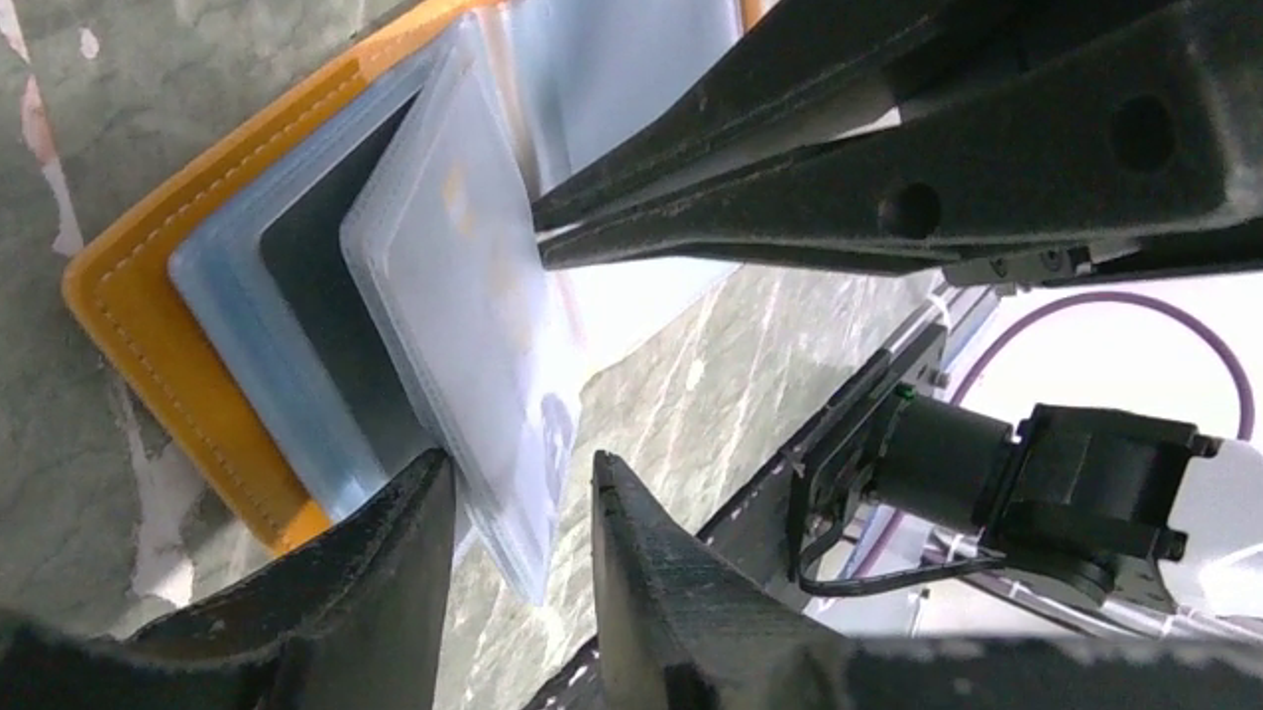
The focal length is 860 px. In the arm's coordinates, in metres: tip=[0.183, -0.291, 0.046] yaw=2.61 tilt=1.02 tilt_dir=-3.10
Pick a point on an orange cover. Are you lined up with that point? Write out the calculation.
Orange cover: pixel (129, 310)
Spot straight below the gripper: (509, 461)
Offset right in the picture ≈ -0.048 m
Offset up in the picture ≈ 0.036 m
Picture right, in the arm's axes = (cos(yaw), sin(yaw)) = (cos(2.61), sin(2.61)) = (-0.862, 0.507)
Picture up, in the arm's axes = (-sin(yaw), cos(yaw)) = (-0.507, -0.862)
Move = offset right · picture right + offset up · picture up = -0.048 · (-0.862, 0.507) + 0.036 · (-0.507, -0.862) = (0.023, -0.055) m
New position = tip + move = (0.183, -0.291) + (0.023, -0.055) = (0.206, -0.346) m
Length of the move = √(0.023² + (-0.055)²) = 0.060 m
Lined up (within 0.02 m)? 0.060 ≥ 0.02, so no
